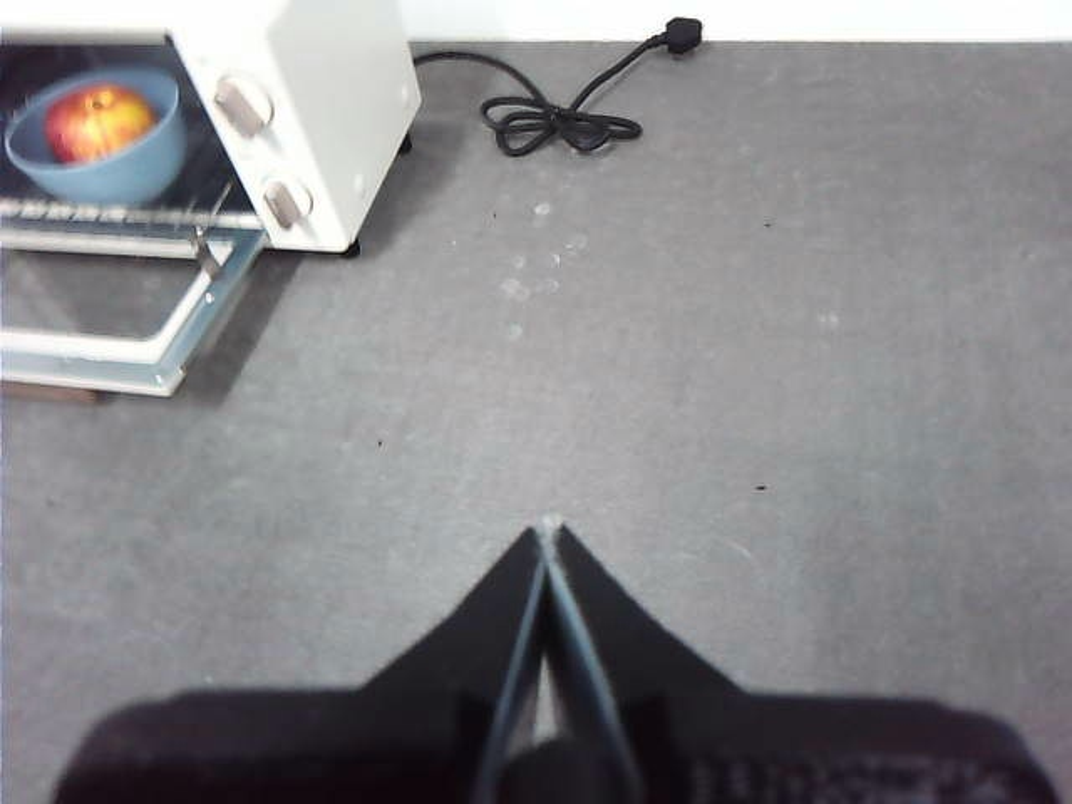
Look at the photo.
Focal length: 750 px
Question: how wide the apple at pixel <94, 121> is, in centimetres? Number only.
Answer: 7.0

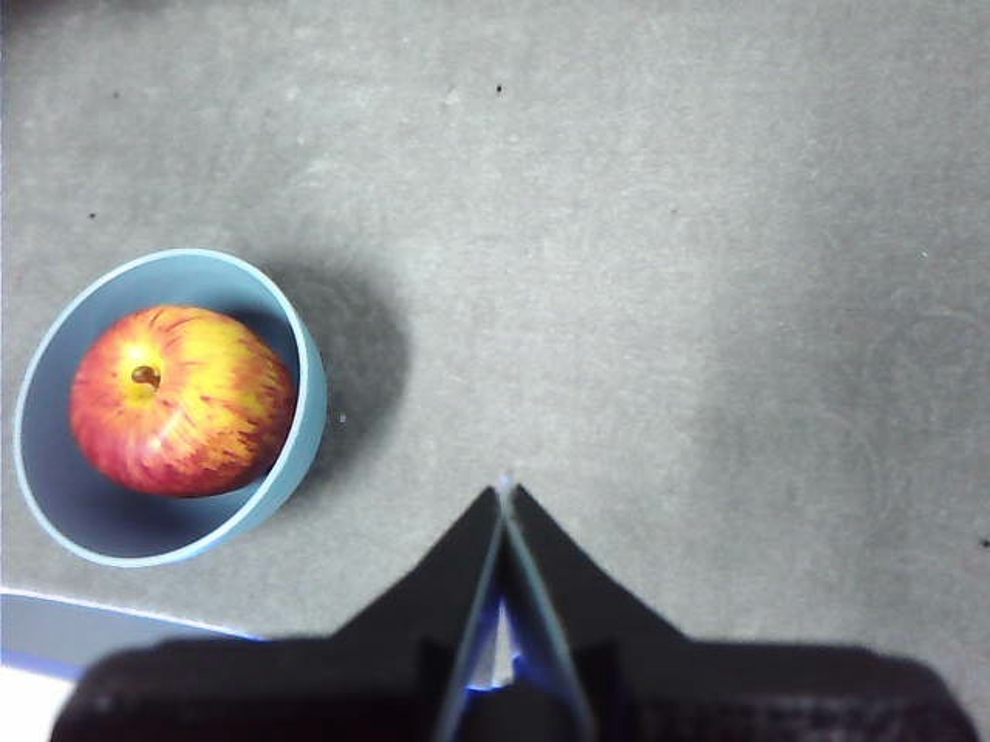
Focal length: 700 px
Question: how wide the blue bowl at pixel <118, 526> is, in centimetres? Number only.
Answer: 12.2

